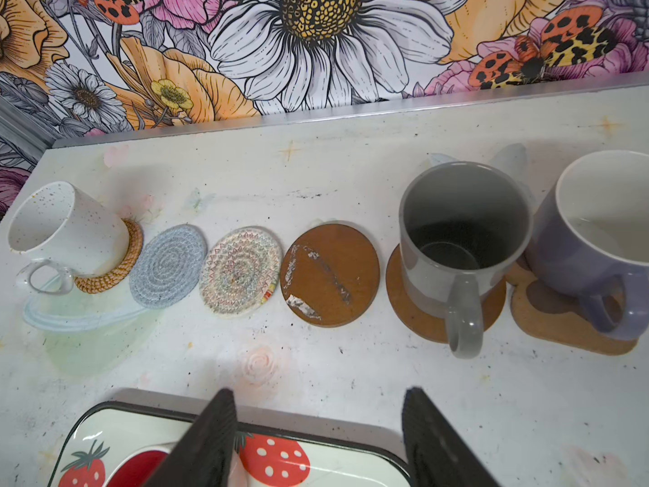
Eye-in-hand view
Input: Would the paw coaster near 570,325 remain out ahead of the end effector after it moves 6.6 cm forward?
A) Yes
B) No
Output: A
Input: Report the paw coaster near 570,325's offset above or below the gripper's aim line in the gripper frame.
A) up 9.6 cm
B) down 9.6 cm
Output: B
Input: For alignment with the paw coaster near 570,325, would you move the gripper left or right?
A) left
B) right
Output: B
